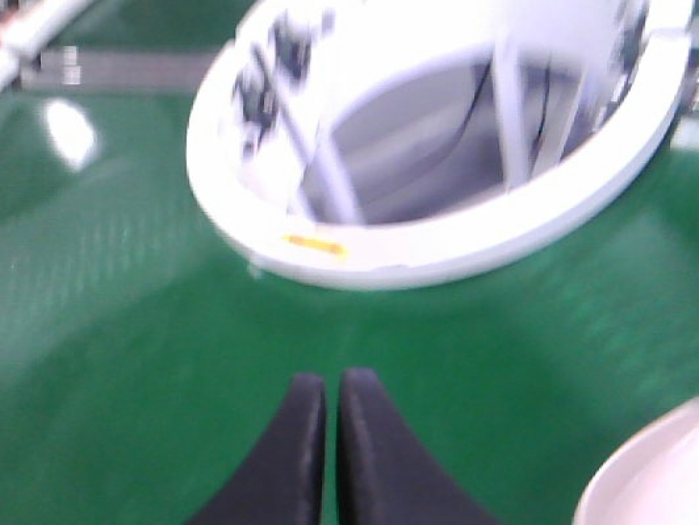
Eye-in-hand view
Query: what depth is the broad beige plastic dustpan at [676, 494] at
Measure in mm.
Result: 442 millimeters
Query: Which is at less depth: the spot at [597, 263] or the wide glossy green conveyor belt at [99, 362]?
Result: the spot at [597, 263]
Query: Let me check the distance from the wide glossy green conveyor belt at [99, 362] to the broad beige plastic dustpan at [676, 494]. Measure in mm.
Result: 526 millimeters
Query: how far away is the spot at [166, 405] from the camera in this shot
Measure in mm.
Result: 607 millimeters
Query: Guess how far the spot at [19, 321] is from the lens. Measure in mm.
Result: 742 millimeters
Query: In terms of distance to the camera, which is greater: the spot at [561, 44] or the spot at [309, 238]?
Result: the spot at [561, 44]
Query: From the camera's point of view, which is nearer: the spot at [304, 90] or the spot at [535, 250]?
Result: the spot at [535, 250]
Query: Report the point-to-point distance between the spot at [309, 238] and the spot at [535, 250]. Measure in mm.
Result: 211 millimeters
